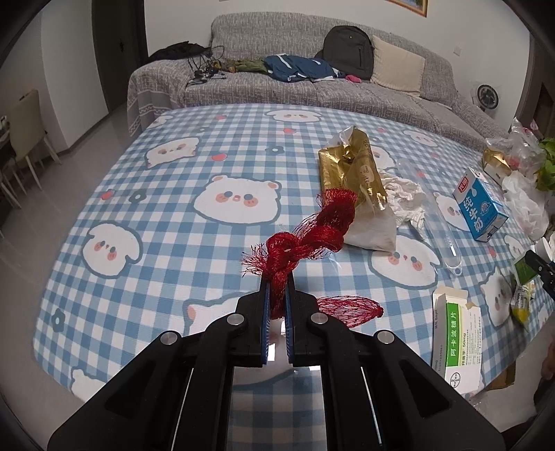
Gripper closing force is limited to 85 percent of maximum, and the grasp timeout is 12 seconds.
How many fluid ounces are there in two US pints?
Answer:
There are 32 US fluid ounces in two US pints.
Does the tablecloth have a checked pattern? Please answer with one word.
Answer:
Yes
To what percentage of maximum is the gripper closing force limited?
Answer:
The gripper closing force is limited to 85 percent of maximum.
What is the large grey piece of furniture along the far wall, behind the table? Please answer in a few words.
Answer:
A grey sofa
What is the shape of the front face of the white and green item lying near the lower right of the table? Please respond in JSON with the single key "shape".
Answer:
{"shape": "rectangle"}
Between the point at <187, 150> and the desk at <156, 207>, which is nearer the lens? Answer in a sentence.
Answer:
Of the desk at <156, 207> and the point at <187, 150>, the shallower in depth is the desk at <156, 207>.
